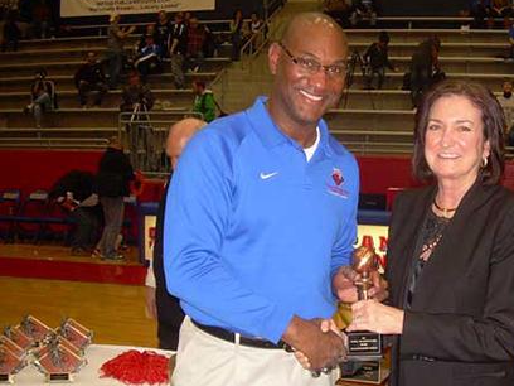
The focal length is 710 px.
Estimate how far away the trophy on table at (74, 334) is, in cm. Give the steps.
Endpoints: (62, 321), (89, 345)
True span ≈ 17.1 cm
Apparent span = √((89 - 62)² + (345 - 321)²) = 36 px
Distance from the camera = focal length · true span / apparent span = 710 · 17.1 / 36 = 337.3 cm
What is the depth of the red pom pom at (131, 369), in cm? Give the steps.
Endpoints: (100, 368), (170, 368)
True span ≈ 30.9 cm
Apparent span = 170 - 100 = 70 px
Distance from the camera = focal length · true span / apparent span = 710 · 30.9 / 70 = 313.4 cm
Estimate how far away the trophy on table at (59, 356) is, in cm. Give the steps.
Endpoints: (38, 348), (73, 378)
True span ≈ 20.2 cm
Apparent span = √((73 - 38)² + (378 - 348)²) = 46 px
Distance from the camera = focal length · true span / apparent span = 710 · 20.2 / 46 = 311.8 cm
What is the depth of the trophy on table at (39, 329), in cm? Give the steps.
Endpoints: (25, 316), (48, 340)
True span ≈ 16.1 cm
Apparent span = √((48 - 25)² + (340 - 316)²) = 33 px
Distance from the camera = focal length · true span / apparent span = 710 · 16.1 / 33 = 346.4 cm
